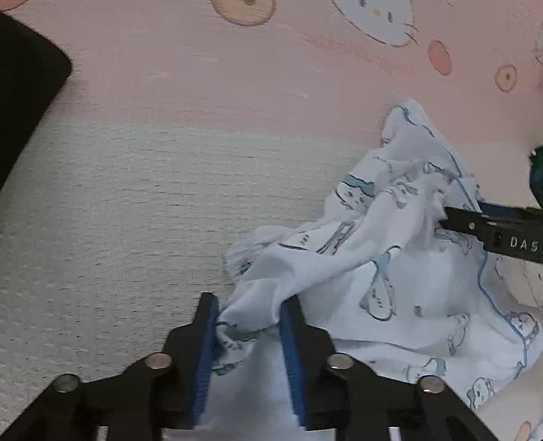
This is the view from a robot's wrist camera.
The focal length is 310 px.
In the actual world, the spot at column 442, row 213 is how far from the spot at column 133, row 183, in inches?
8.3 inches.
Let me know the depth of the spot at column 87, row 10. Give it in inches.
8.2 inches.
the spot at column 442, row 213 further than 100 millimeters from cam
Yes.
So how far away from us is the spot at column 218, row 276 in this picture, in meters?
0.170 meters.
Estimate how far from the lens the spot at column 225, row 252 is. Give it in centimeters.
17.6 centimeters.
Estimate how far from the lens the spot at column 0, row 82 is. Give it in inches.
4.6 inches.
